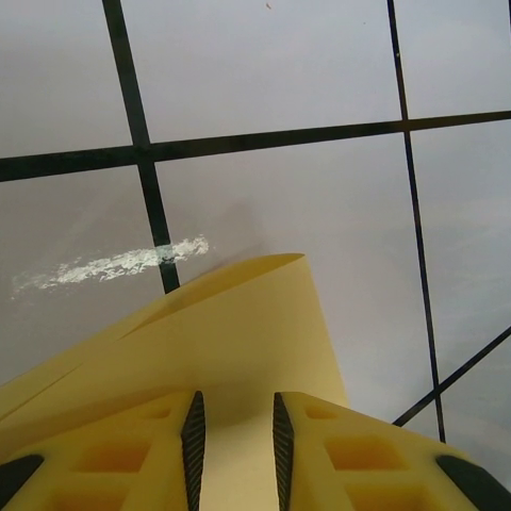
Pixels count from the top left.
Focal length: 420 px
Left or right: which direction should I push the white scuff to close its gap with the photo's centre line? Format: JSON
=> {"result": "right"}
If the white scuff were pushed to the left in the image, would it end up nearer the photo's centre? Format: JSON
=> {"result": "no"}
